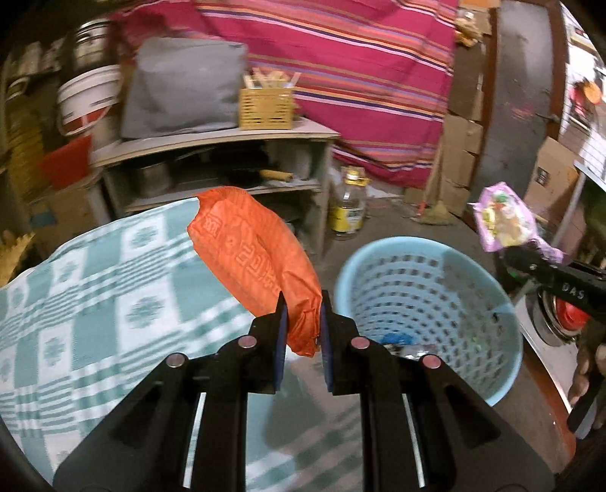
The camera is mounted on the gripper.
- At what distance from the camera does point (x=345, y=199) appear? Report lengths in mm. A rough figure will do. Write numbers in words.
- one thousand fifty-four millimetres
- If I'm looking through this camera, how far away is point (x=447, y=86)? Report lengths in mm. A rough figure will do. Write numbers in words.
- one thousand seventeen millimetres
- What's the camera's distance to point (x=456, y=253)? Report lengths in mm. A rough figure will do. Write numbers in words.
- two hundred ninety-three millimetres
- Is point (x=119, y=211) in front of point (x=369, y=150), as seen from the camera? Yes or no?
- yes
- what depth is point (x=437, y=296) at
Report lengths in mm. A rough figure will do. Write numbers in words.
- three hundred twenty-eight millimetres
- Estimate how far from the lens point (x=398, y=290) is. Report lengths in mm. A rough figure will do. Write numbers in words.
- three hundred fifty-one millimetres
